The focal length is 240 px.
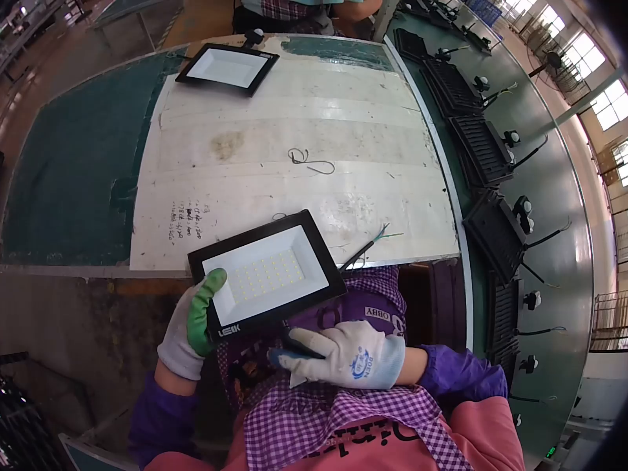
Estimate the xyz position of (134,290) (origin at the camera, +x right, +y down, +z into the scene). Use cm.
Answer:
(-87.3, 27.0, 92.5)

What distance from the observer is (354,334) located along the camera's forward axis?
246mm

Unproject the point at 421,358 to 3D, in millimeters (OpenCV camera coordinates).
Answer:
(145, 159, 266)

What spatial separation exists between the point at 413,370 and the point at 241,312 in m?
0.237

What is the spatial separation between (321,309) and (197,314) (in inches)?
10.19

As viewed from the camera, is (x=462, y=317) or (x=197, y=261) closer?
(x=197, y=261)

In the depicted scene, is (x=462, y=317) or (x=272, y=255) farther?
(x=462, y=317)

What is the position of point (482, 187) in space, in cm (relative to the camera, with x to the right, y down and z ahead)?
(38.4, -10.9, 44.3)

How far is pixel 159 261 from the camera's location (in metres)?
0.308

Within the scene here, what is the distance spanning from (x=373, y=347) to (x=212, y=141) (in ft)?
1.293

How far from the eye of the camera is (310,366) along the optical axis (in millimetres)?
223

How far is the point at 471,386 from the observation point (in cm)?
24.0

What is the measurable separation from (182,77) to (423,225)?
55.1 cm

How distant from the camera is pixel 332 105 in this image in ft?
1.381

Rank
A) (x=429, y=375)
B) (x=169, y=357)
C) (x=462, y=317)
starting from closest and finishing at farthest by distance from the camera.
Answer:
(x=169, y=357) → (x=429, y=375) → (x=462, y=317)

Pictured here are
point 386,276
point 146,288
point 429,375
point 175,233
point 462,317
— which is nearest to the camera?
point 429,375

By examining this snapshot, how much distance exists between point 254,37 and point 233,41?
0.093m

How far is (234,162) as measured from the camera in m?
0.367

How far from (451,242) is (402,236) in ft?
0.366

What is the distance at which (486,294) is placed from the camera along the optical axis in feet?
1.359

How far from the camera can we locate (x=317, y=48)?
1.520 ft

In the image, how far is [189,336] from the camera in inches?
9.63
